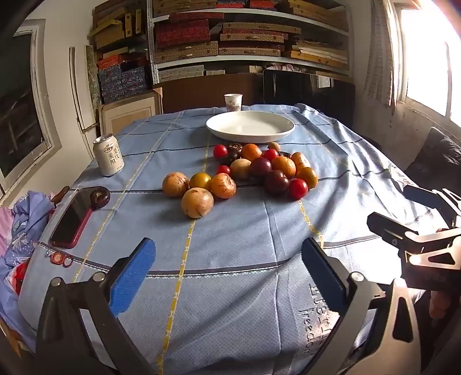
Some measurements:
The dark round fruit at x=276, y=183 is roughly 4 cm across.
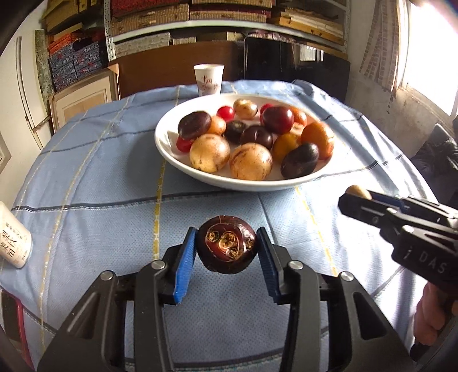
The dark purple fruit at x=226, y=249 is roughly 4 cm across.
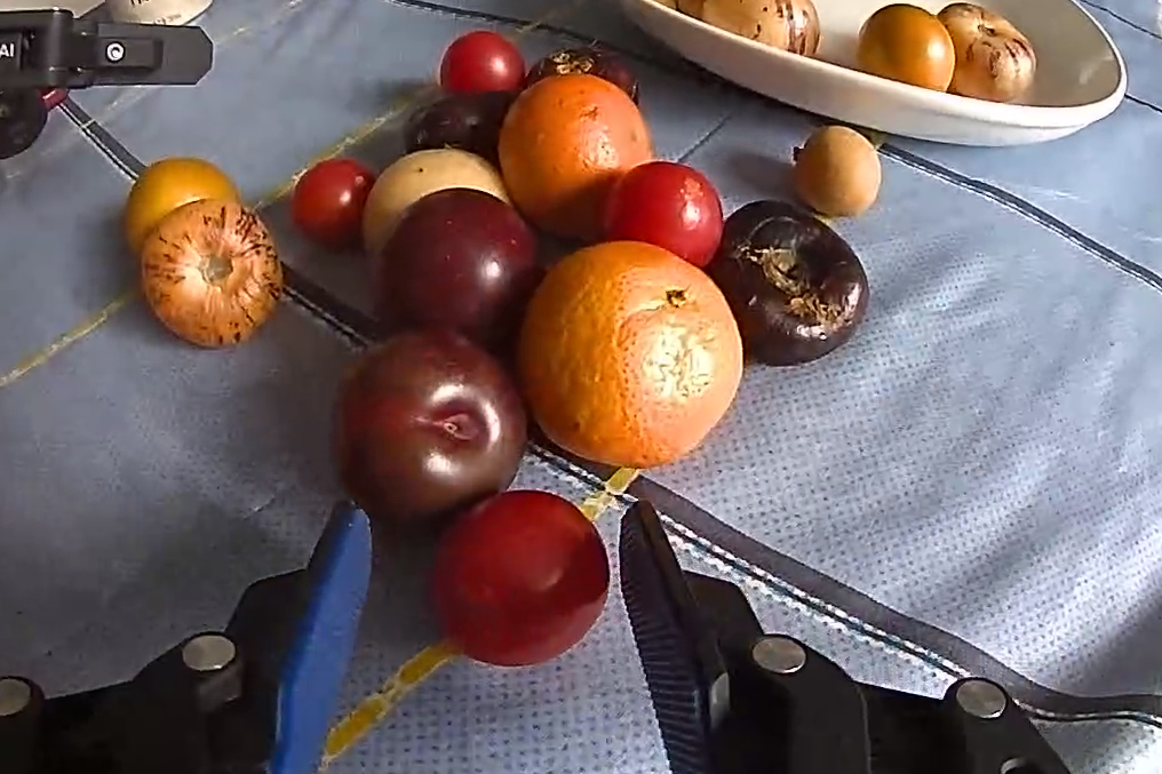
The red tomato at x=522, y=566 is roughly 3 cm across.
